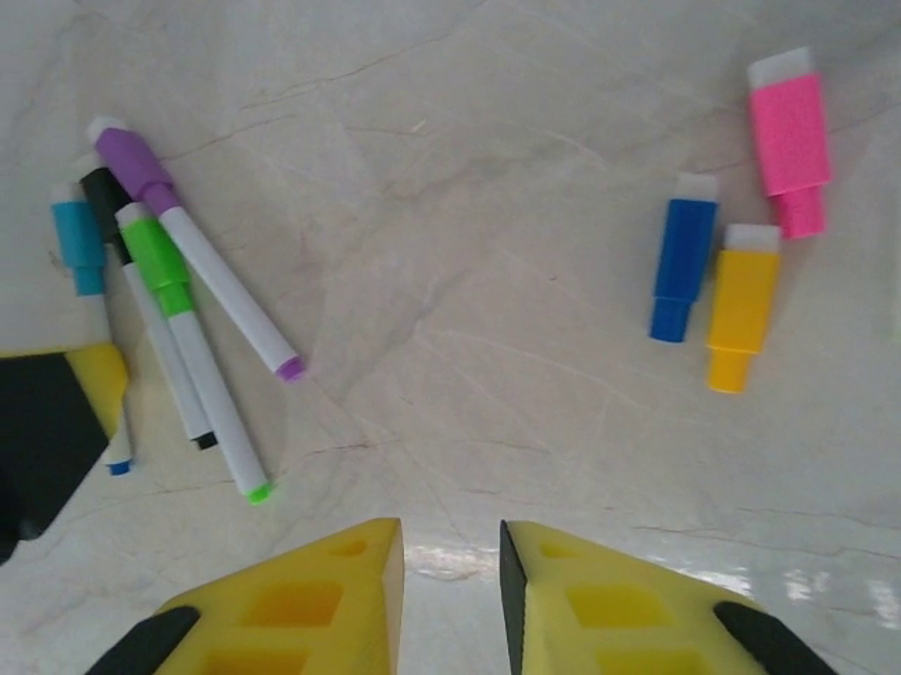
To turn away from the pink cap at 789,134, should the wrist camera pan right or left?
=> left
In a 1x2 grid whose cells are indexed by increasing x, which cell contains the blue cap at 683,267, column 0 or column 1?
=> column 1
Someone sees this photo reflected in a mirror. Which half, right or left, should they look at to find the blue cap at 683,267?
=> left
